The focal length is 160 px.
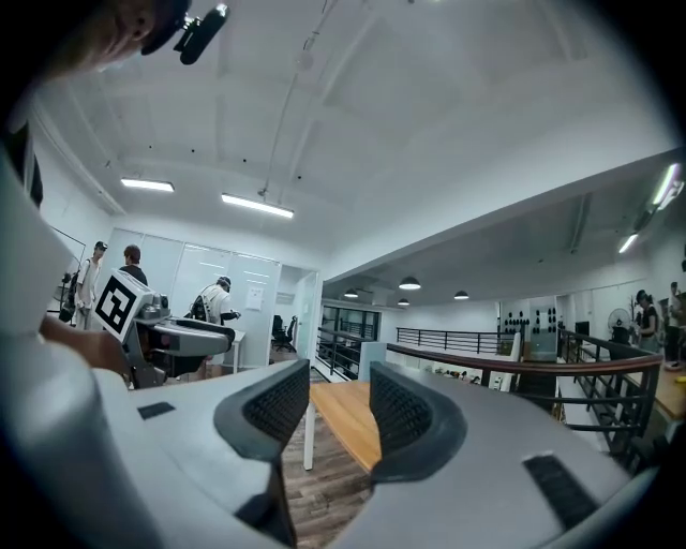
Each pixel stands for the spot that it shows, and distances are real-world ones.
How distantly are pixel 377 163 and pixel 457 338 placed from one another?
21.866ft

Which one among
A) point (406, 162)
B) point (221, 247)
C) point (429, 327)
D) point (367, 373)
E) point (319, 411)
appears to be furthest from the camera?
point (429, 327)

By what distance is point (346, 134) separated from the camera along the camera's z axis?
188.1 cm

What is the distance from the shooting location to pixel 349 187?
2.86 meters

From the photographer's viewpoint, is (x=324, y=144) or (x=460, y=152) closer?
(x=460, y=152)

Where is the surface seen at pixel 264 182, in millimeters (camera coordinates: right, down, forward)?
(-1546, -1913, 2703)

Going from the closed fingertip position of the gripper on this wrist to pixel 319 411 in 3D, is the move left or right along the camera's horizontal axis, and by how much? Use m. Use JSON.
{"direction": "left", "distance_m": 0.116}

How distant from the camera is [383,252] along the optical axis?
2163 mm

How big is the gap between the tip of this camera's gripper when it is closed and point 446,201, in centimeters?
184.5

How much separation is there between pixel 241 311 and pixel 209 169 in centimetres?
290.1

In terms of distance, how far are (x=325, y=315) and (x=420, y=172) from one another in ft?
20.08

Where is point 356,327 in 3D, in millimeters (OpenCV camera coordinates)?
(602, 2174, 7308)

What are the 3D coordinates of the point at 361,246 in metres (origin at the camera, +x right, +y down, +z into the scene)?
(0.312, -0.586, 2.702)

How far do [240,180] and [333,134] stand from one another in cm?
203.5

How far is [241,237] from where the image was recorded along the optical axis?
312.1 cm

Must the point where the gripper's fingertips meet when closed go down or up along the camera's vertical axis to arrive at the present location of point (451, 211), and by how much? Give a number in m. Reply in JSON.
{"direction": "up", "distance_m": 0.712}

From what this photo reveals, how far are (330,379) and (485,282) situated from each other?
5.94m

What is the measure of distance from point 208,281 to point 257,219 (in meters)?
1.71

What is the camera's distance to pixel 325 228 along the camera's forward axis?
4145 mm

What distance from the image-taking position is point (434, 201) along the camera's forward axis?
1.51 meters

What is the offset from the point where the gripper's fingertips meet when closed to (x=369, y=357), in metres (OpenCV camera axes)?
(0.212, 0.559, 1.102)

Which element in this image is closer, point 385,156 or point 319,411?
point 319,411

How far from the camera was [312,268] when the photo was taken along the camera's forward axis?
12.391 ft

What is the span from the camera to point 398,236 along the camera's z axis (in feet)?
6.39

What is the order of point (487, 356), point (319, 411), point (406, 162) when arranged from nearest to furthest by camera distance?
point (319, 411)
point (406, 162)
point (487, 356)

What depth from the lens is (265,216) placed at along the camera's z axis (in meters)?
3.23
